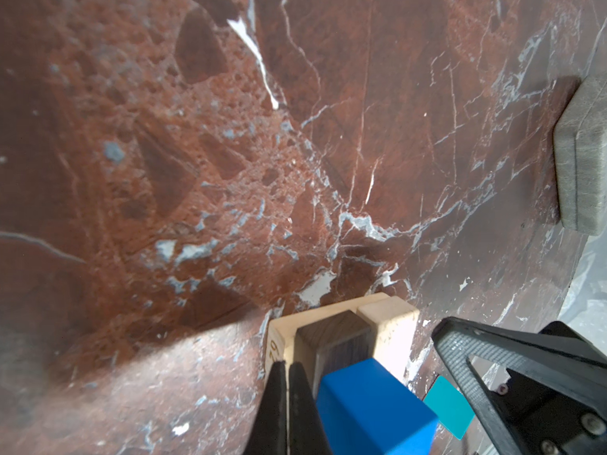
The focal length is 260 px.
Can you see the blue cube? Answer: yep
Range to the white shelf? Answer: white shelf not found
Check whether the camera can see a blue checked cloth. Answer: nope
